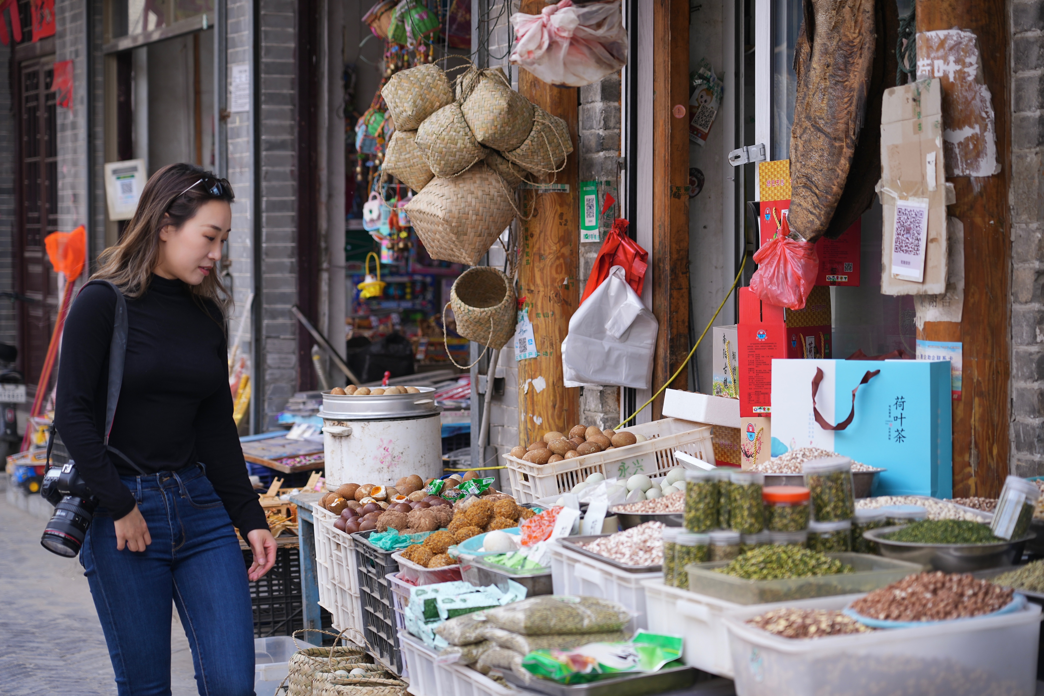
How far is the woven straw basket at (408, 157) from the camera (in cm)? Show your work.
Endpoints: (413, 130), (413, 190)
Actual span: about 31.9 cm
Span in pixels = 190 - 130 = 60 px
Focal length: about 1010 px
Depth = focal length * actual span / span in pixels = 1010 * 31.9 / 60 = 537.0 cm
